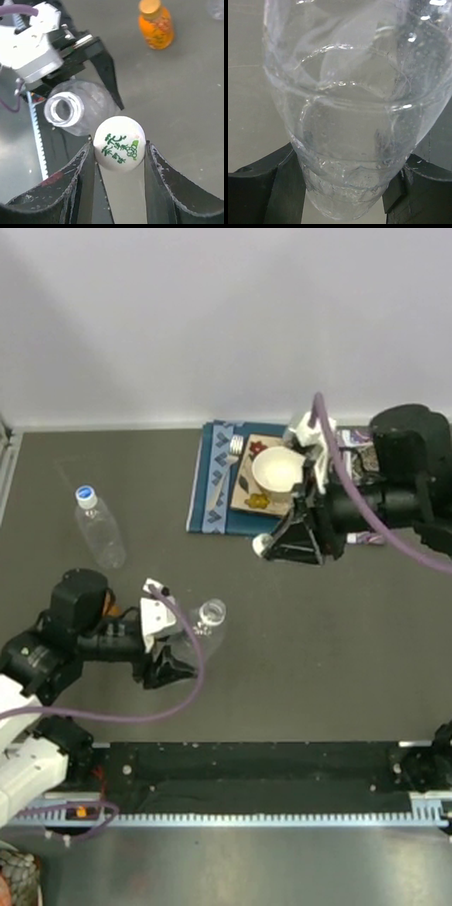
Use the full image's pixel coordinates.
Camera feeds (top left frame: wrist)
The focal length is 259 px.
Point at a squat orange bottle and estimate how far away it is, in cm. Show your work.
Position in the image: (156, 24)
Opposite edges: (139, 26), (171, 19)
Size in the image = sqrt((171 - 139)^2 + (26 - 19)^2) = 33 px
True size ≈ 6.2 cm
Depth = focal length * true size / size in the image = 259 * 6.2 / 33 = 48.7 cm
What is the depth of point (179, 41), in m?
0.559
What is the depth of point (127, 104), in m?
0.554
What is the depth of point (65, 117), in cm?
24.1
